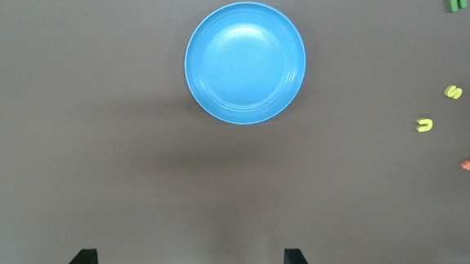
Q1. Set the gripper width for the blue plate: how wide is it? Answer in cm. Reply in plain English.
A1. The blue plate: about 19.5 centimetres.

